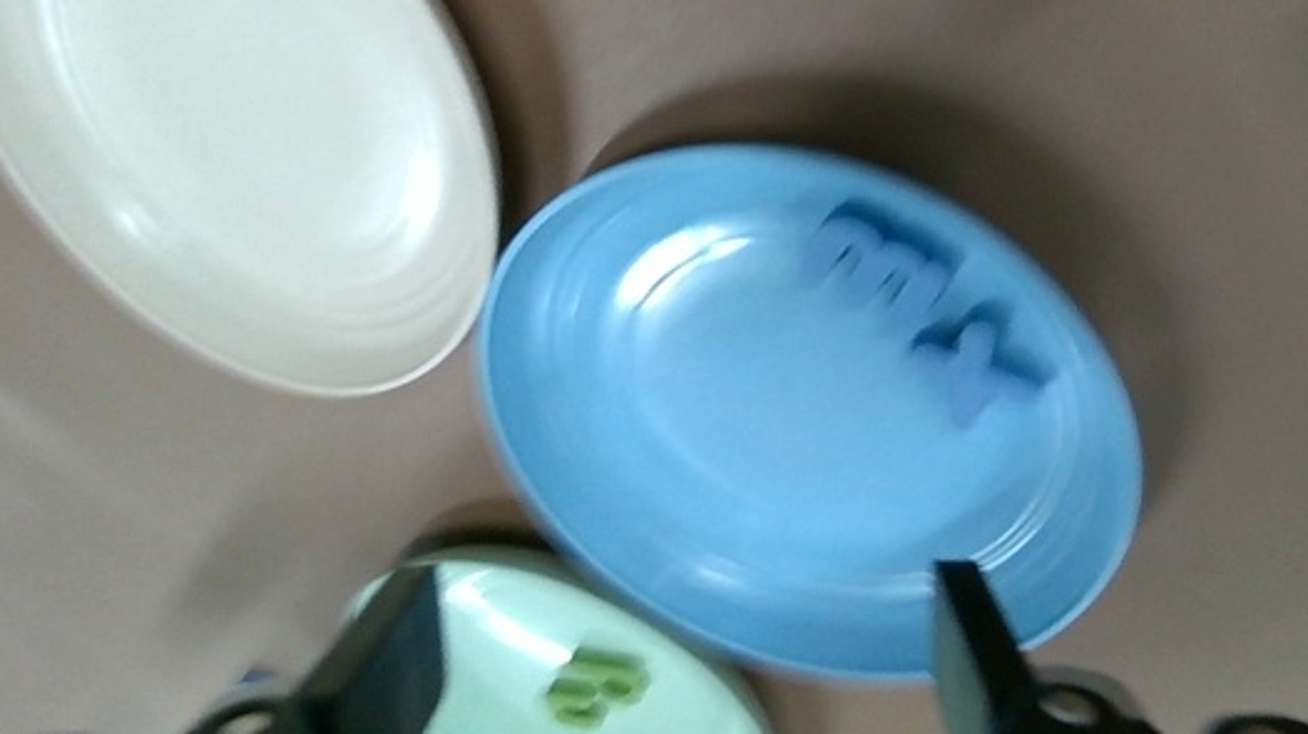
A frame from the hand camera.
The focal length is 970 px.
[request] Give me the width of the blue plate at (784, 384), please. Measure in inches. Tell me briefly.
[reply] The real-world width of the blue plate at (784, 384) is close to 7.6 inches.
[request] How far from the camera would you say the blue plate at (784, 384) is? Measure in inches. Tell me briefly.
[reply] The z-distance from the camera to the blue plate at (784, 384) is 11.6 inches.
